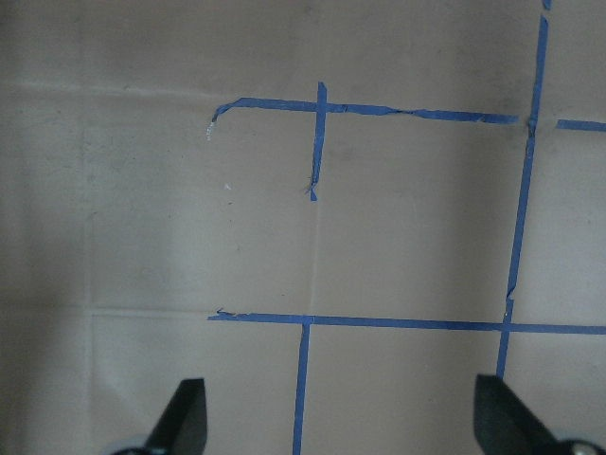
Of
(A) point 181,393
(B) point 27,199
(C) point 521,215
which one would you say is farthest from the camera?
(C) point 521,215

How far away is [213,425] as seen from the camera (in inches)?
20.65

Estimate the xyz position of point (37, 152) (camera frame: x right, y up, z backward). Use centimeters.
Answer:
(-28.5, 8.0, -46.7)

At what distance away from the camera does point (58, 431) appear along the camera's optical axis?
0.516 m

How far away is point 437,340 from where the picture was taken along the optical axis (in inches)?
20.59

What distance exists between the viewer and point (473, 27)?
0.471 m

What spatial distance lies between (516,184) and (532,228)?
0.184ft

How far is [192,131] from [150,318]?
215 mm

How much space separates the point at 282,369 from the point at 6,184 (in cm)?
36.7

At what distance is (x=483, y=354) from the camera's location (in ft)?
1.735

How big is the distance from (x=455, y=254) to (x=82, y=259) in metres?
0.420

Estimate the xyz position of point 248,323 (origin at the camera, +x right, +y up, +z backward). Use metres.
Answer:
(-0.065, -0.111, -0.508)

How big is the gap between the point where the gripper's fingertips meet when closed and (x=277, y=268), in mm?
343

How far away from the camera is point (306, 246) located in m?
0.498

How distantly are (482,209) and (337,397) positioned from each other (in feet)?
0.914

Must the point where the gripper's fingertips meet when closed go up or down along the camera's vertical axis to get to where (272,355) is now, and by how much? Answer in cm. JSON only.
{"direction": "down", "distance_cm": 9.3}

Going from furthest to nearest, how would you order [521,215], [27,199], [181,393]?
1. [521,215]
2. [27,199]
3. [181,393]

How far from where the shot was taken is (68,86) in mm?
459

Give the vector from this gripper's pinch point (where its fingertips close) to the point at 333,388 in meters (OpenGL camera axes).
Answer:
(0.023, -0.134, -0.365)

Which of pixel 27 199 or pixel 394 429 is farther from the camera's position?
pixel 394 429

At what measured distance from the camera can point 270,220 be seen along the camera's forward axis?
49.1 centimetres

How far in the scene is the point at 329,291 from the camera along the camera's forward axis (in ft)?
1.664

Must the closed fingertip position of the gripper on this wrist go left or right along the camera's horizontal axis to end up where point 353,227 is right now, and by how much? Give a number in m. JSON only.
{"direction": "right", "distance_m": 0.043}

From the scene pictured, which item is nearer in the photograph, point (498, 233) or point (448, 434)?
point (498, 233)

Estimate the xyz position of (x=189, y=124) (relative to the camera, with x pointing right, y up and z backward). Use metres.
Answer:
(-0.123, 0.110, -0.471)

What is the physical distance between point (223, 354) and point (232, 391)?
47 millimetres

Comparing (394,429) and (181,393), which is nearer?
(181,393)
